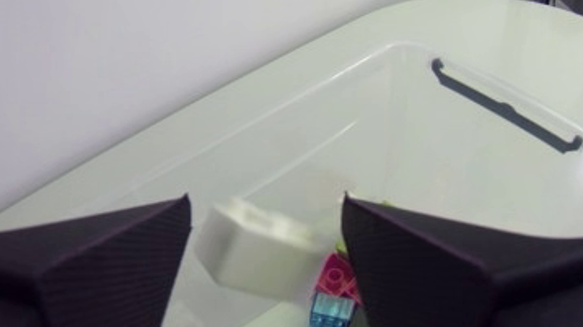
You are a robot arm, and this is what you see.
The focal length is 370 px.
the spot at column 204, row 170 range from camera = 19.2 cm
true distance the spot at column 56, row 91 to the spot at column 204, row 170 = 30.9 cm
foreground pick, the spot at column 342, row 176 vs the spot at column 56, row 91 = the spot at column 342, row 176
measured depth of the spot at column 346, row 261 = 29.9 cm
farther object (the spot at column 388, row 265 | the spot at column 565, row 17) = the spot at column 565, row 17
the spot at column 365, row 21–the spot at column 388, row 265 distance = 65.3 cm
camera-to-spot at column 365, row 21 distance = 65.3 cm
range the spot at column 565, row 17 to the spot at column 342, row 176 = 80.4 cm
